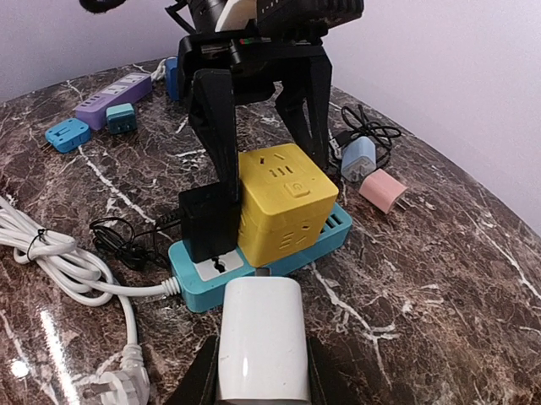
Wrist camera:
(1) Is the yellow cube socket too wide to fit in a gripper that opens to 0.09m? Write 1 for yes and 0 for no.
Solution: 0
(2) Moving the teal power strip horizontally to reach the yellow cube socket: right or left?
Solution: Right.
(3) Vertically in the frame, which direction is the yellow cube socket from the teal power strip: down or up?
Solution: Up.
